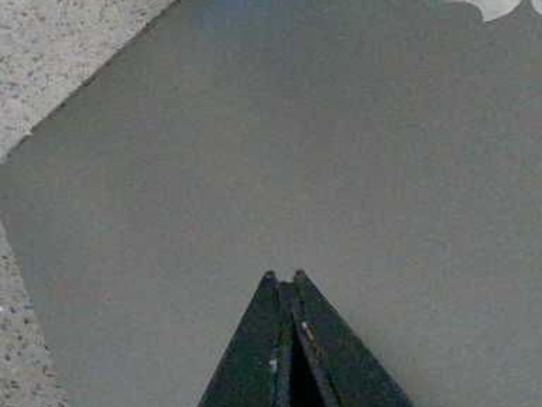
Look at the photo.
Say whether point (323,65) is located less than 15 cm from the camera that shot this. (Y/N) N
Straight-line distance, point (251,142) to point (323,65)? Use centimeters. That's roughly 3.9 cm.
What's the range from the camera to point (27,369)? Use centimeters. 20.0 cm from the camera.
Point (203,130) — depth? Use centimeters. Close to 20.5 cm.
Work out how far point (54,170) is from the camera's viewpoint. Use centimeters. 20.5 cm, roughly.
What is the depth value of point (147,379)? Use centimeters. 19.6 cm from the camera.
Quick one: depth of point (251,142)? Use centimeters. Around 20.3 cm.
